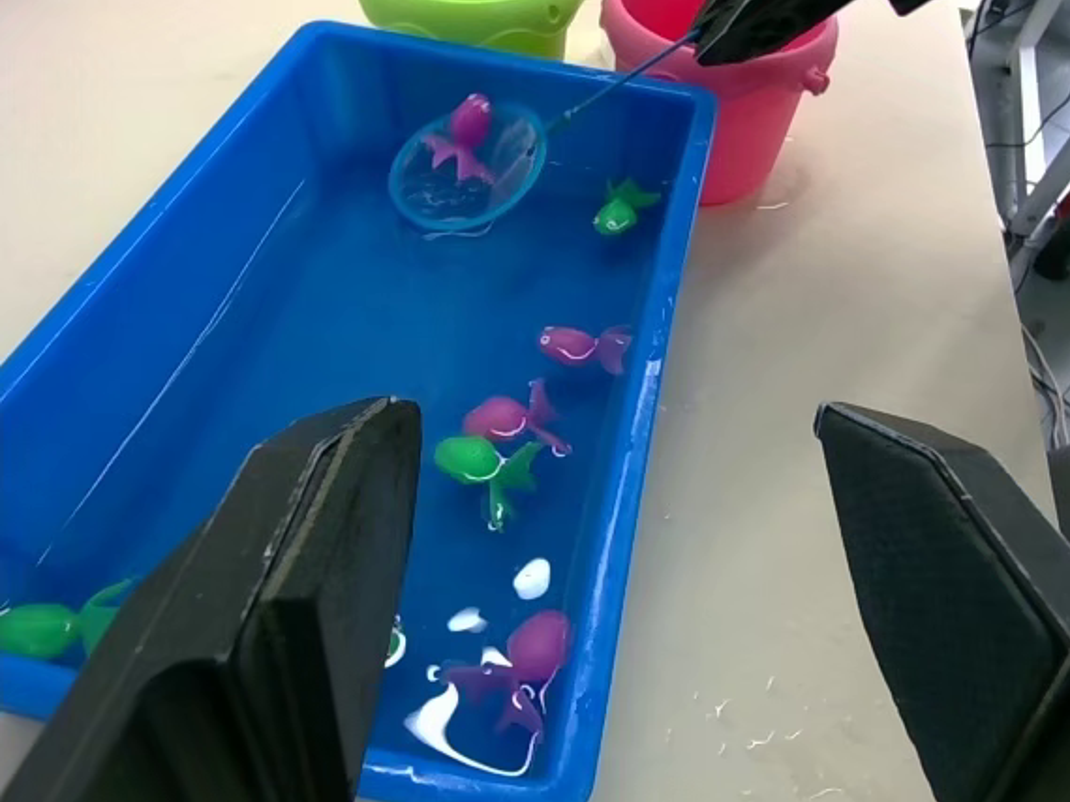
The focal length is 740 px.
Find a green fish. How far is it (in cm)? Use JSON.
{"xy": [614, 218], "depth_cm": 34.0}
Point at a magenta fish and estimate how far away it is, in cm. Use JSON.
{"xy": [565, 344], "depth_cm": 30.2}
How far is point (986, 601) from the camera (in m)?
0.063
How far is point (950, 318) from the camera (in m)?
0.354
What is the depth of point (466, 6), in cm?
32.4
